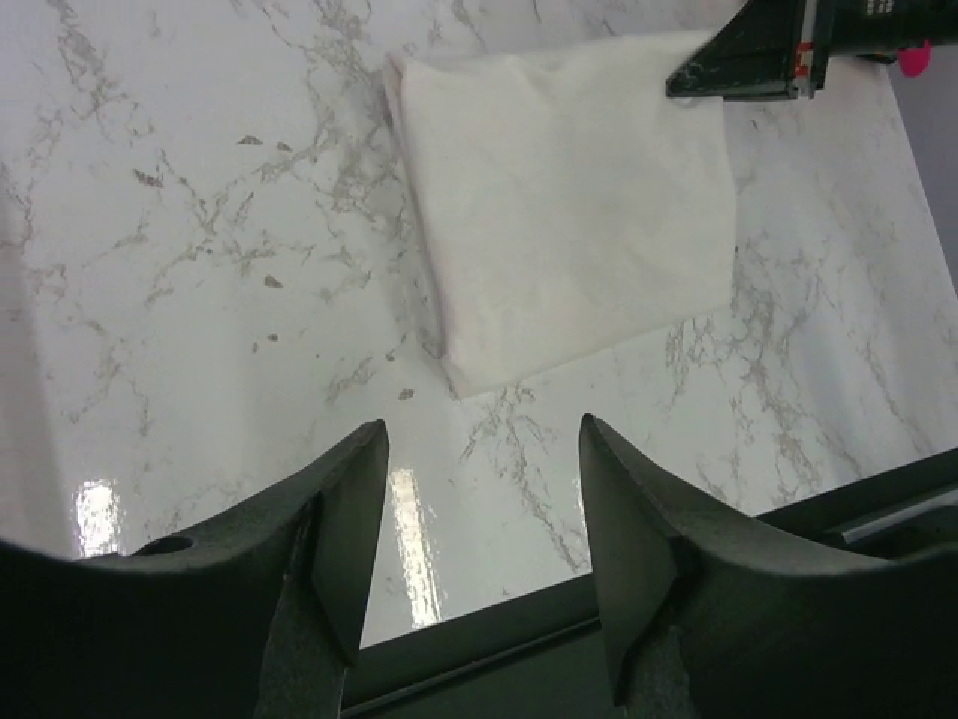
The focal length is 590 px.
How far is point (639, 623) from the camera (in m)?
0.090
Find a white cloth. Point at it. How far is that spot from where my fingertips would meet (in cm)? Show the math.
Where the fingertips would meet: at (480, 435), depth ≈ 14.9 cm
White cloth: at (574, 193), depth ≈ 40.0 cm
Ahead = object depth − fingertip depth = 40.0 − 14.9 = 25.1 cm
Right of the fingertips ≈ 6.1 cm
Down from the fingertips ≈ -13.3 cm
Straight-line distance = √(ahead² + right² + down²) = √(25.1² + 6.1² + (-13.3)²) = 29.1 cm
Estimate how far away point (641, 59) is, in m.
0.401
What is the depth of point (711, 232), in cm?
44.4
